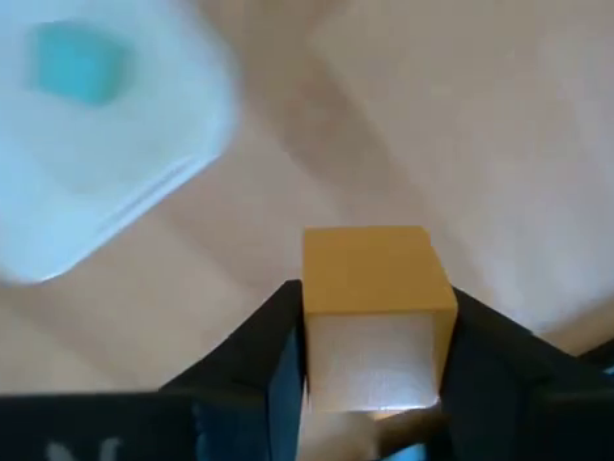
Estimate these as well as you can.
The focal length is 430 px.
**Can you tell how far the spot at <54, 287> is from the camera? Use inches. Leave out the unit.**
12

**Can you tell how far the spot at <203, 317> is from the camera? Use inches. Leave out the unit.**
13

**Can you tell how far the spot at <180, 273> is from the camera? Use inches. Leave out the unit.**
12

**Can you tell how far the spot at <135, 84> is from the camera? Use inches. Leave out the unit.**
9

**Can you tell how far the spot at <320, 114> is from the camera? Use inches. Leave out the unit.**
10

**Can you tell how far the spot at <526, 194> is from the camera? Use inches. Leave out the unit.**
10

